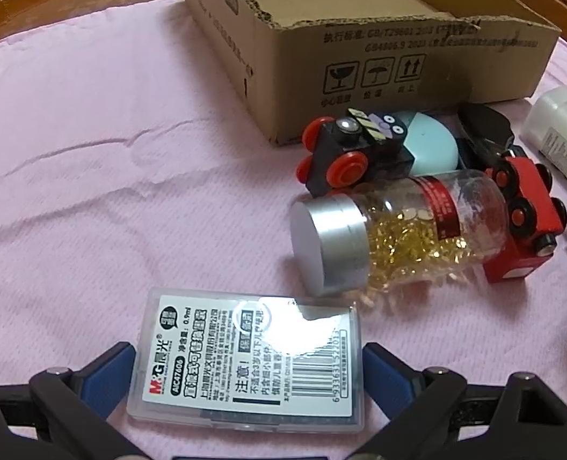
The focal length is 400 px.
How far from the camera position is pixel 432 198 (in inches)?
5.99

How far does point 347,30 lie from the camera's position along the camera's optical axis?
0.176 m

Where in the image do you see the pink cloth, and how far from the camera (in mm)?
(93, 172), 204 mm

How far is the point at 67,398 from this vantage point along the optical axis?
7.3 cm

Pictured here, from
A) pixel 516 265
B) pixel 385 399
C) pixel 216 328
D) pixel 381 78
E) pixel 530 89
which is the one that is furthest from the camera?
pixel 530 89

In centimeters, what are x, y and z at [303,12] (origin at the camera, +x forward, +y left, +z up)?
(32.1, -2.2, 19.6)

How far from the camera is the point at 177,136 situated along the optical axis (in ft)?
0.736

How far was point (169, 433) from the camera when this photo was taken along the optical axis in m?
0.127

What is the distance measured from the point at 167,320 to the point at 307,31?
140 mm

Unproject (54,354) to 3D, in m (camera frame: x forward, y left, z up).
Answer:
(0.143, 0.096, -0.052)

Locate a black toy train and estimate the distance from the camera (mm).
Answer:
(351, 156), 160 mm

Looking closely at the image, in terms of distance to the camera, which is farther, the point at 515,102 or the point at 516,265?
the point at 515,102

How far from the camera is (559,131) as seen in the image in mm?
230

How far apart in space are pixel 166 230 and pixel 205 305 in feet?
0.179

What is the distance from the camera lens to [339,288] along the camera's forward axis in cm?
14.5

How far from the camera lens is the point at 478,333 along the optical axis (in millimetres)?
168

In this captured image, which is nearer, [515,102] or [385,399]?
[385,399]

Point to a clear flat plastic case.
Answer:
(254, 360)

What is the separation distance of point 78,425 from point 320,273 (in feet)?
0.323

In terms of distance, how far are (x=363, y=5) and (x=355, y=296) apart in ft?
1.017
